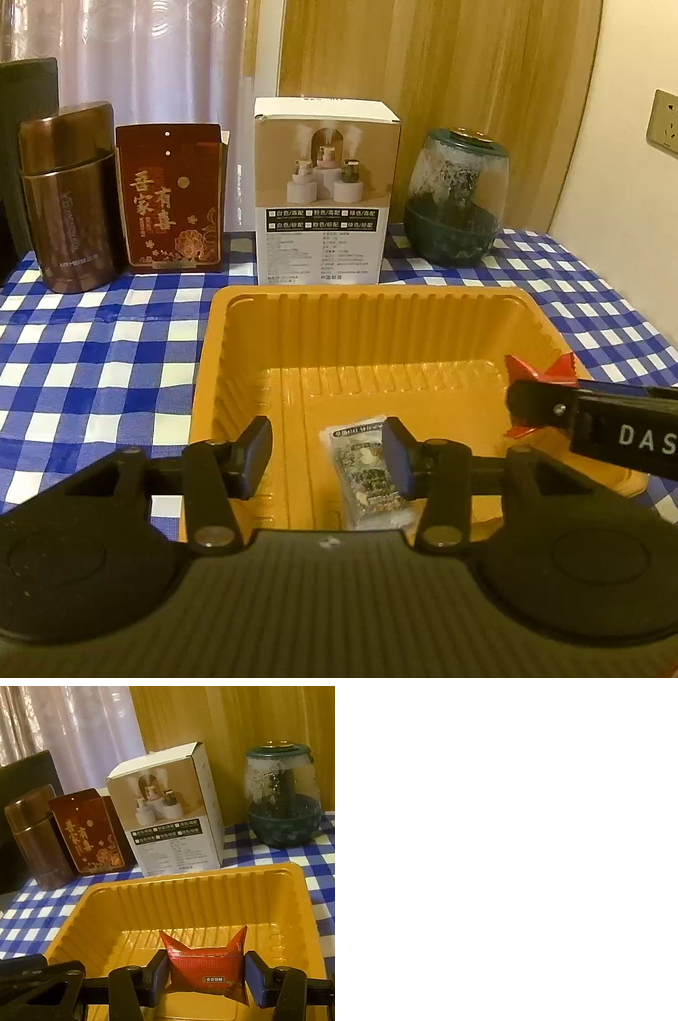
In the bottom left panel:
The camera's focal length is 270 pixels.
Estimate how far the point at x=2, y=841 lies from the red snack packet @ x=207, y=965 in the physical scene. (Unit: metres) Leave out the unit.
0.817
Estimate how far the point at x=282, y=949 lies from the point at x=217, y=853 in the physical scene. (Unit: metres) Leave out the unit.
0.194
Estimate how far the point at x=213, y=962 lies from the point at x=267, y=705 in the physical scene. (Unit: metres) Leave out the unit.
0.461
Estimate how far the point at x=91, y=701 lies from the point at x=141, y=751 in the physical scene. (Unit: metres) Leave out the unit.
0.409
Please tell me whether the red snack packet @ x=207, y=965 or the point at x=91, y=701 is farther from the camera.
point at x=91, y=701
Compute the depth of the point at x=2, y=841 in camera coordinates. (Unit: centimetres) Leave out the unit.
72.2
